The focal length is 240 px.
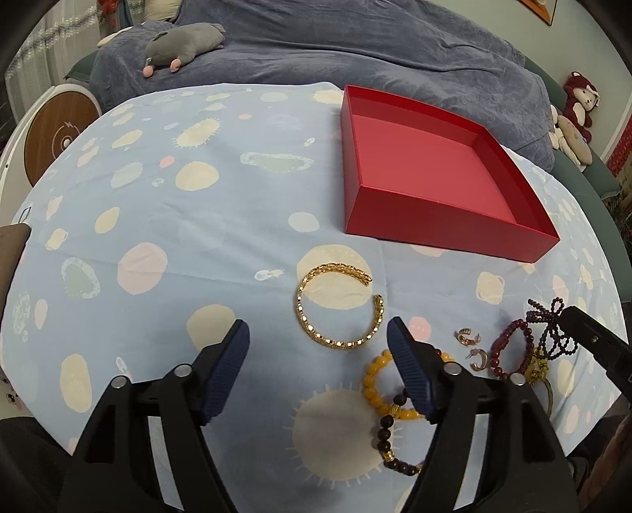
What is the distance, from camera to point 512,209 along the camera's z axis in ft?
0.80

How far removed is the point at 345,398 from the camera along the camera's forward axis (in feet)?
0.41

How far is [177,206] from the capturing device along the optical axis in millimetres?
187

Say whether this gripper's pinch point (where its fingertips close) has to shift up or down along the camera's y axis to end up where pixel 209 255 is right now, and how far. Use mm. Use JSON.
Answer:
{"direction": "up", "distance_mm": 36}

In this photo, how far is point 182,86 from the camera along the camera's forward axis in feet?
2.10

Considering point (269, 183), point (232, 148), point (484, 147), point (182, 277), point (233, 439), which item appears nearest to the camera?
point (233, 439)

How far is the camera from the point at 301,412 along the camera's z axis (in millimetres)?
118

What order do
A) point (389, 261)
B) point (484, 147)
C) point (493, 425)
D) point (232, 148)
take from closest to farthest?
point (493, 425)
point (389, 261)
point (232, 148)
point (484, 147)

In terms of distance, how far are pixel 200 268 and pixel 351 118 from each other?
0.19m

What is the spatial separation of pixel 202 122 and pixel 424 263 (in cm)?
32.2

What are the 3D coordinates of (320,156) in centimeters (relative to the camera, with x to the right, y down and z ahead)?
(0.4, -10.7, 24.5)

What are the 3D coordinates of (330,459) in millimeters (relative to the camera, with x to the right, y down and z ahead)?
(8, 116, 103)

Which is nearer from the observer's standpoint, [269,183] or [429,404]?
[429,404]

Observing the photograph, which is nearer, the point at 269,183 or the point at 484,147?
the point at 269,183

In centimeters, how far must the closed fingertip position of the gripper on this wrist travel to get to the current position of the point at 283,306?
3.0

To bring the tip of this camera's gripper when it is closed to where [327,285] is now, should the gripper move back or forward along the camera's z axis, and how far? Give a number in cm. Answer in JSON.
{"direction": "forward", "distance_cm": 3.3}

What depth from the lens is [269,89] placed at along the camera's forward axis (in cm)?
35.8

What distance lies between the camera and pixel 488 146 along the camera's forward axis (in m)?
0.29

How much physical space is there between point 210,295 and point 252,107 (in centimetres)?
29.6

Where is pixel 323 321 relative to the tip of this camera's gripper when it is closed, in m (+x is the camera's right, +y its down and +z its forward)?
(0.005, 0.006, 0.020)

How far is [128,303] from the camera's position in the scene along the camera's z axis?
0.14 metres

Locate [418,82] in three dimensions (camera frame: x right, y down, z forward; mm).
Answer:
(386, -660, 690)

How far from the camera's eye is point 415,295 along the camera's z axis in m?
0.17

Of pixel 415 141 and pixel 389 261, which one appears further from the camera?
pixel 415 141

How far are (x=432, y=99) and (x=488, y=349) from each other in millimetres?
891

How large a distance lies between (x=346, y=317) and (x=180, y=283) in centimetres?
11.6

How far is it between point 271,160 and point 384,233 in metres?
0.14
